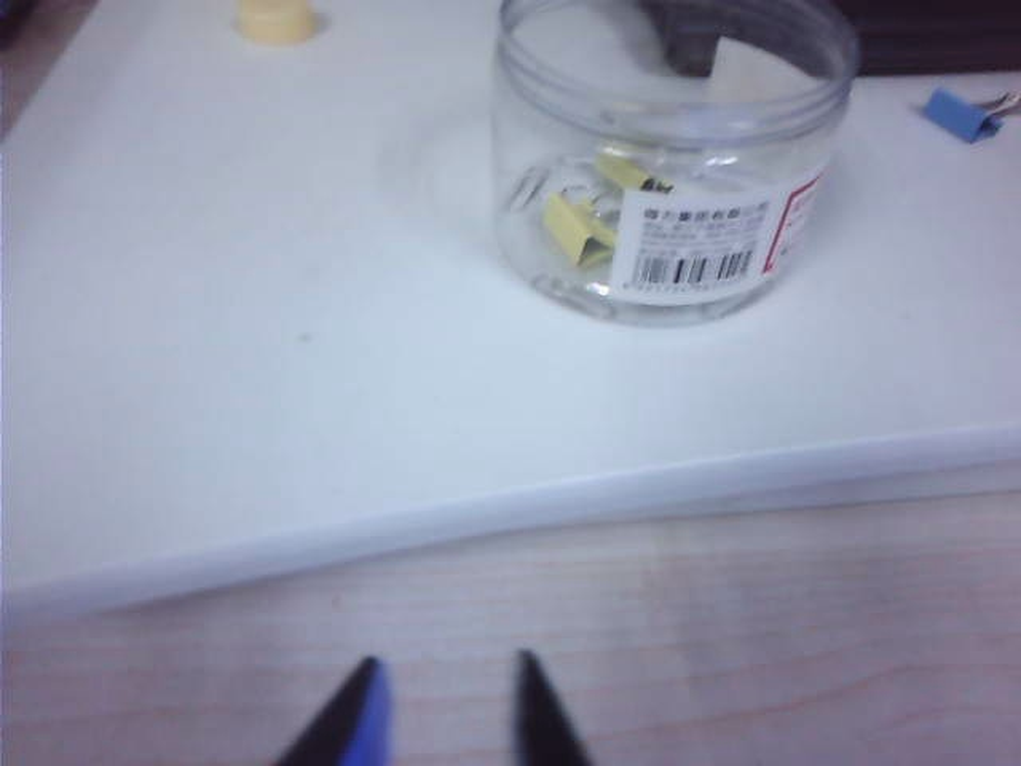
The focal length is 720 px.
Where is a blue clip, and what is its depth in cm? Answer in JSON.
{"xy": [969, 120], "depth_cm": 28.9}
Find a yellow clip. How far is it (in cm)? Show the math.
Location: (586, 240)
Endpoints: (550, 195), (603, 259)
Apparent size = √((603 - 550)² + (259 - 195)²) = 83 px
True size ≈ 2.3 cm
Distance = focal length · true size / apparent size = 720 · 2.3 / 83 = 20.0 cm
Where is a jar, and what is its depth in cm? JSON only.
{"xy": [664, 128], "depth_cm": 17.4}
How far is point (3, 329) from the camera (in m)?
0.211
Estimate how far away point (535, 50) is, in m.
0.226
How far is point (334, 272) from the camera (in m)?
0.231
